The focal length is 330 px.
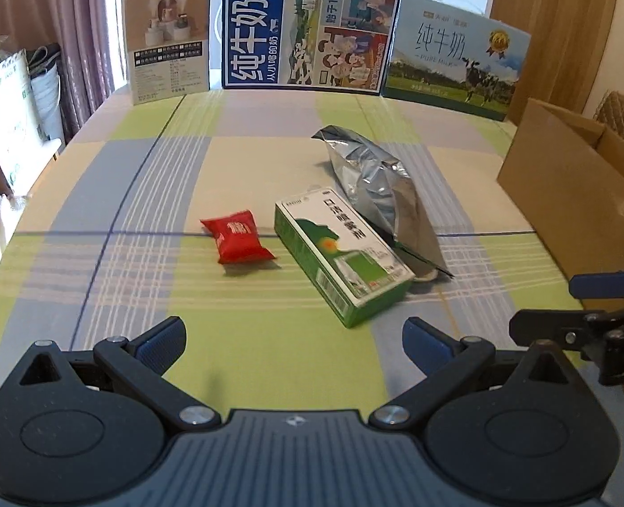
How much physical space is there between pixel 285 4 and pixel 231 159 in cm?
28.1

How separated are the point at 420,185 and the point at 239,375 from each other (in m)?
0.288

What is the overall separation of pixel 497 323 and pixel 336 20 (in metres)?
0.481

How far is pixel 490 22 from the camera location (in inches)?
16.68

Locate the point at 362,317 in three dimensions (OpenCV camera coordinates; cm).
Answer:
(3.7, 4.6, 23.6)

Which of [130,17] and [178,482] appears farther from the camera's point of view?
[130,17]

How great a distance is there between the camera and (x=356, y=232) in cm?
25.9

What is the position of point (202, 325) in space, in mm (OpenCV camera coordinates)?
(-76, 51, 222)

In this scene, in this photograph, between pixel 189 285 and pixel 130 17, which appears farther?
pixel 130 17

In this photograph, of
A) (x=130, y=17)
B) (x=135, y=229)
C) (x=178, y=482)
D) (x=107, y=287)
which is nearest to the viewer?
(x=178, y=482)

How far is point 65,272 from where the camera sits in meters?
0.229

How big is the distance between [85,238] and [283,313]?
196mm

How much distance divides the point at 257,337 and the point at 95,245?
0.562 ft

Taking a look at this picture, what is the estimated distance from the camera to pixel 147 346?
0.335 feet

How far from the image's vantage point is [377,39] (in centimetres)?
46.6

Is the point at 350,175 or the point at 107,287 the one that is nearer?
the point at 107,287

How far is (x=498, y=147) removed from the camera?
485 mm

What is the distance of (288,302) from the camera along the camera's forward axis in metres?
0.246

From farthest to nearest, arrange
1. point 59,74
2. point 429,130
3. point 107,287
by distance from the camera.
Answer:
point 59,74
point 429,130
point 107,287

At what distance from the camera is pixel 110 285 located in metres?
0.230

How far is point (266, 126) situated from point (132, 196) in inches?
8.00

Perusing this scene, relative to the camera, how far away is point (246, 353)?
213mm

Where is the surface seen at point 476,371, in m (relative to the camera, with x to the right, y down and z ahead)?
(0.044, 0.032, 0.078)
